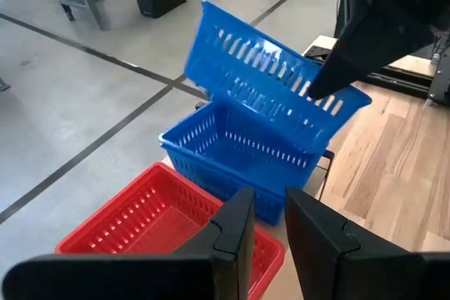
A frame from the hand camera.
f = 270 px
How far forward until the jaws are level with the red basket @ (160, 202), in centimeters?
15.6 centimeters.
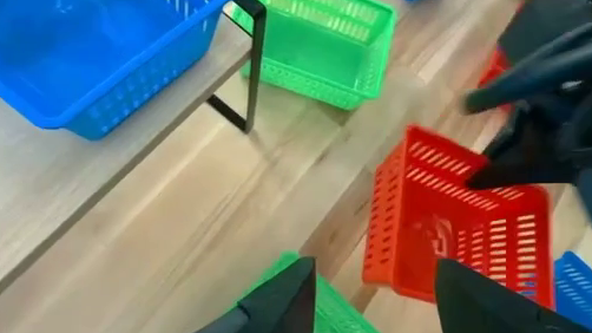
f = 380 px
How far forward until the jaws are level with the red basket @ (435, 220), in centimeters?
21.8 centimeters.
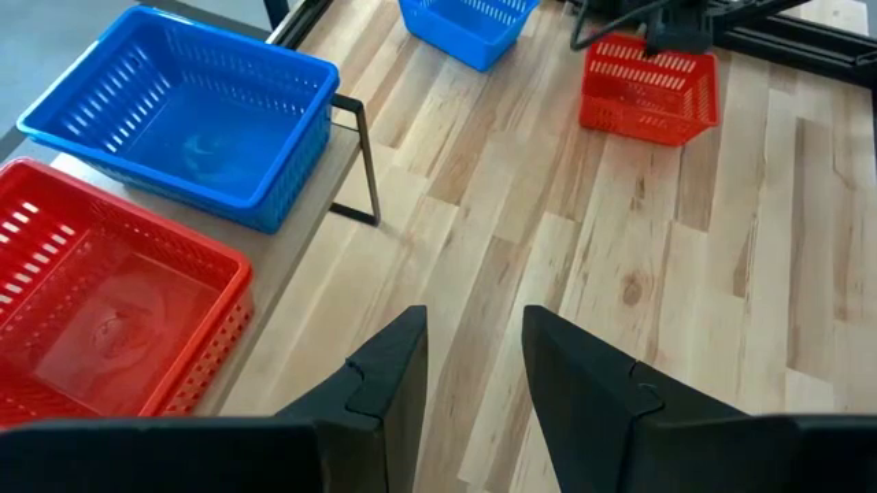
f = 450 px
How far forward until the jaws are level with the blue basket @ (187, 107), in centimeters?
24.6 centimeters.
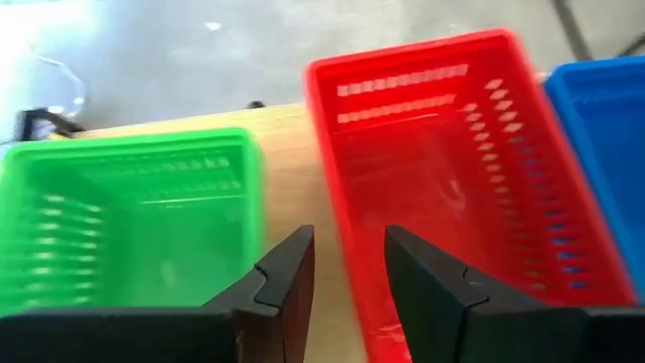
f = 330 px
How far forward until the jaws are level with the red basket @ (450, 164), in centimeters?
10.6 centimeters.
